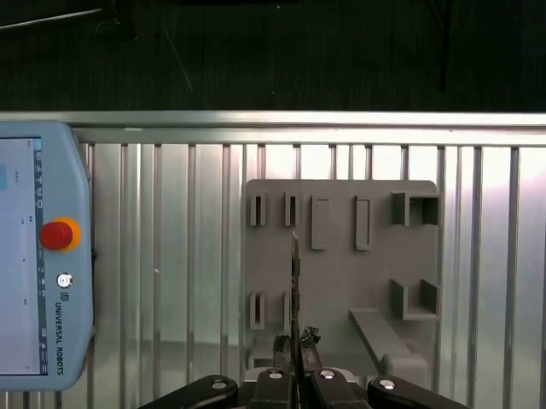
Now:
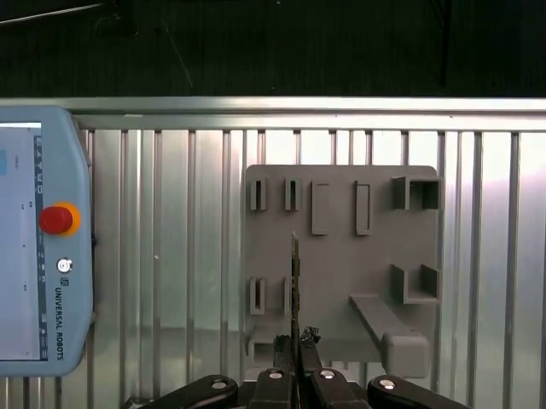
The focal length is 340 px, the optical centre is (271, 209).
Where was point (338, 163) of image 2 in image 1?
[337, 177]
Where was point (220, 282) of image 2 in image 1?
[220, 296]
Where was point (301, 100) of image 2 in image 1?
[301, 114]
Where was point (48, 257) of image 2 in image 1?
[48, 272]
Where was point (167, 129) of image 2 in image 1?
[167, 143]
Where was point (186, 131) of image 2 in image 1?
[186, 145]
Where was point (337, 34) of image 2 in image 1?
[337, 39]
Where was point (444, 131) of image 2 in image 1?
[444, 146]
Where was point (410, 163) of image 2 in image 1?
[410, 177]
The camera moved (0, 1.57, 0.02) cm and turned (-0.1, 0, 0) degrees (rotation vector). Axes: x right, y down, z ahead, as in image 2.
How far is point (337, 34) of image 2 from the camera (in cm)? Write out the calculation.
In image 1: (337, 39)
Lens distortion: small
Corrected for the turn = (337, 39) rotated by (0.1, 0, 0) degrees = (337, 38)
Shift in y = 38 − 34 = 4 px, too small to triangulate
Depth by eye ≈ 116.1 cm
